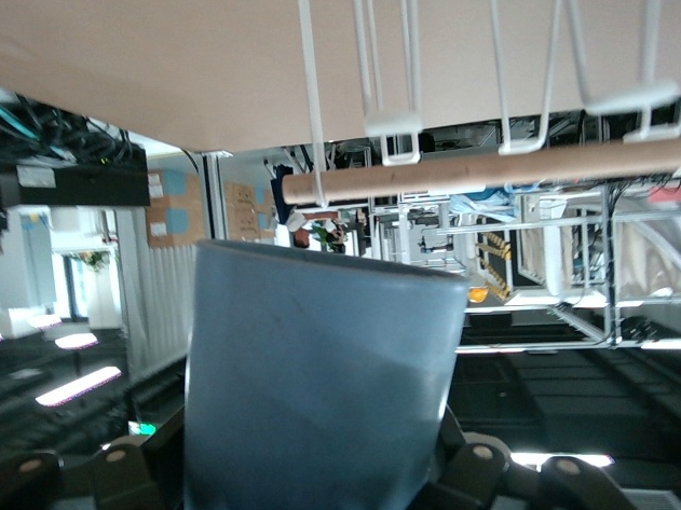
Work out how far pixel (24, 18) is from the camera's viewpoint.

35 centimetres.

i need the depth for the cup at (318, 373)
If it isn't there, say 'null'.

10 centimetres.

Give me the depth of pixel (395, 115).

22 centimetres.

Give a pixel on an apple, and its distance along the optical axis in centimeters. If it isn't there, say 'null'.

null

